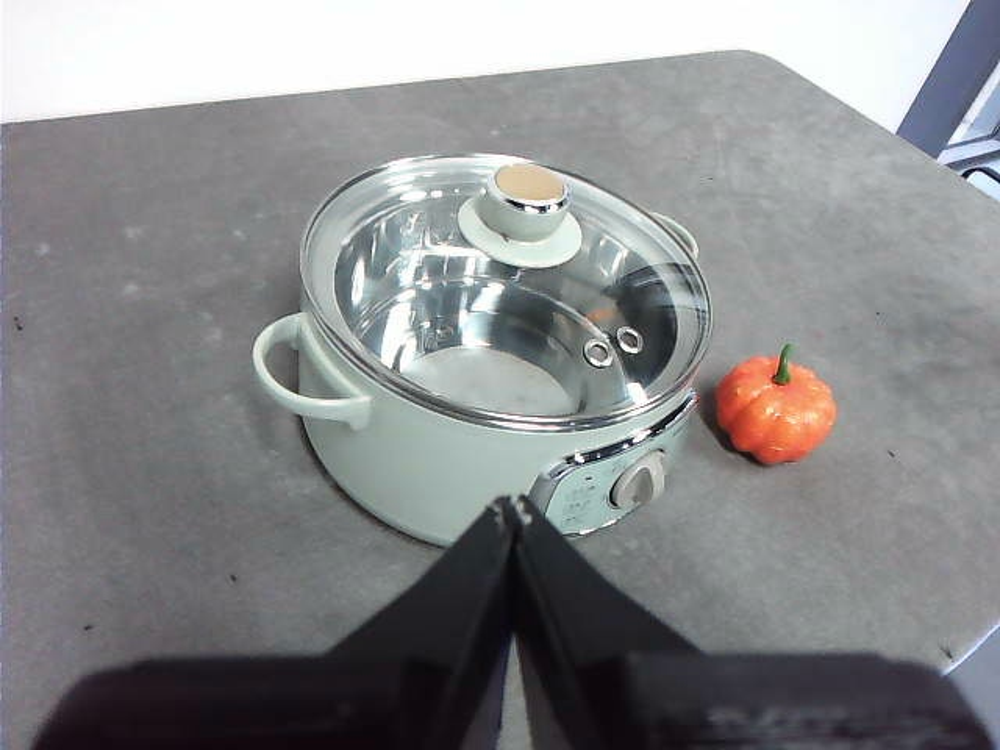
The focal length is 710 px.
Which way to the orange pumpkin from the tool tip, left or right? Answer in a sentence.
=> It's right for the orange pumpkin.
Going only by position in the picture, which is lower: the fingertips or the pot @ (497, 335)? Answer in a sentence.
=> In the picture, the fingertips appear lower than the pot @ (497, 335).
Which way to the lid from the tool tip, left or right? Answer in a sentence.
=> It's left for the lid.
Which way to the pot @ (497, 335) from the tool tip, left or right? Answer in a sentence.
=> It's left for the pot.
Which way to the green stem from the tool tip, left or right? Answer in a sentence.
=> It's right for the green stem.
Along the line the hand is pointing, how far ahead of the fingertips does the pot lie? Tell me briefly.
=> Roughly 39.1 cm.
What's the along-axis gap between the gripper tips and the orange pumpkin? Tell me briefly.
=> Approx. 34.2 cm.
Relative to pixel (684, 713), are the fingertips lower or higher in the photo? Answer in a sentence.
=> The fingertips are higher in the photo.
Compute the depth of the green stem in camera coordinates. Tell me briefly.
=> Looks like 50.8 cm.
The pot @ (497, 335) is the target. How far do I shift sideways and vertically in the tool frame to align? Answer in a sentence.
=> Move 1.0 cm to the left and 8.5 cm down.
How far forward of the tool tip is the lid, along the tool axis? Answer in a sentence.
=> The lid is 37.4 cm ahead.
